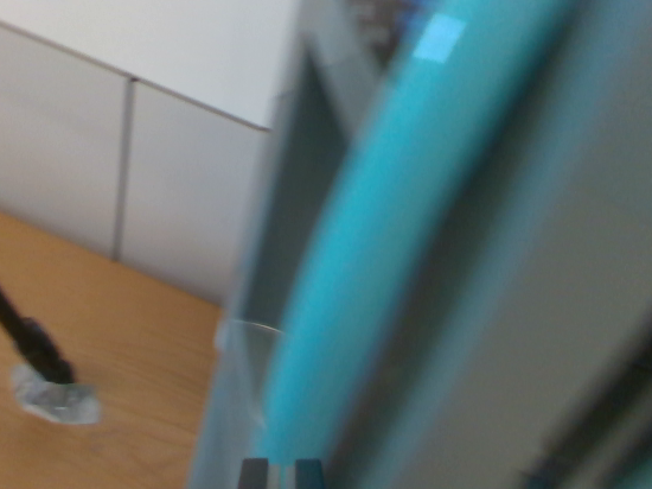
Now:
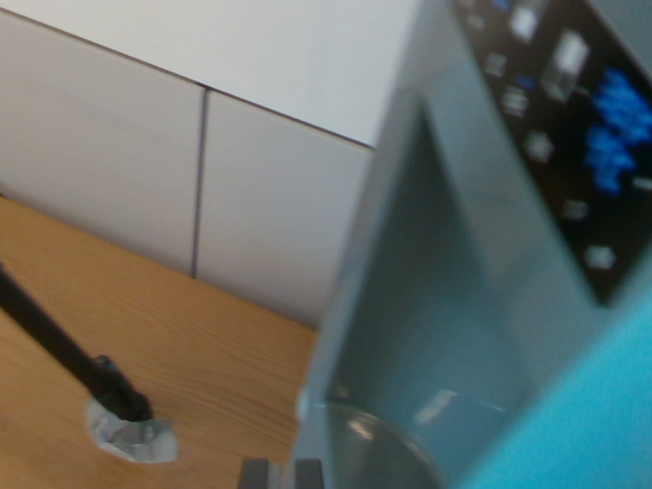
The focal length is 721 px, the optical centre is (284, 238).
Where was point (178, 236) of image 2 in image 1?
[102, 222]
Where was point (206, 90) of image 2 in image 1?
[131, 80]
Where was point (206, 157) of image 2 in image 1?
[131, 143]
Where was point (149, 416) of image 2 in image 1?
[73, 380]
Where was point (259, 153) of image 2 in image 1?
[180, 140]
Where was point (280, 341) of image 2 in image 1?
[198, 319]
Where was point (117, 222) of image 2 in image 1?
[42, 209]
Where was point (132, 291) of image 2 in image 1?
[56, 272]
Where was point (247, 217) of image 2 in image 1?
[168, 202]
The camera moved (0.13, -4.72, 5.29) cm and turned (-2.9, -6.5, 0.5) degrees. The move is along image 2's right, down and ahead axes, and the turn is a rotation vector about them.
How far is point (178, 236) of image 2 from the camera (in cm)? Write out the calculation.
Same point in image 1: (102, 222)
Lens distortion: small
With the camera's turn undone = (102, 222) rotated by (2.9, 6.5, -0.5) degrees = (186, 187)
Parallax in y = 187 - 236 = -49 px
Pixels from centre = 187 - 238 = -51 px
Depth = (focal length · move down - pixels from centre · move ahead) / parallax = (721 · (-4.72) - (-51) · 5.29) / (-49) = (-3403.12 - (-269.79)) / (-49) = -3133.33 / (-49) = 63.9 cm
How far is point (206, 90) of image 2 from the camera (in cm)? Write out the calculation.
Same point in image 1: (131, 80)
Lens distortion: small
With the camera's turn undone = (131, 80) rotated by (2.9, 6.5, -0.5) degrees = (212, 45)
Parallax in y = 45 - 90 = -45 px
Pixels from centre = 45 - 238 = -193 px
Depth = (focal length · move down - pixels from centre · move ahead) / parallax = (721 · (-4.72) - (-193) · 5.29) / (-45) = (-3403.12 - (-1020.97)) / (-45) = -2382.15 / (-45) = 52.9 cm
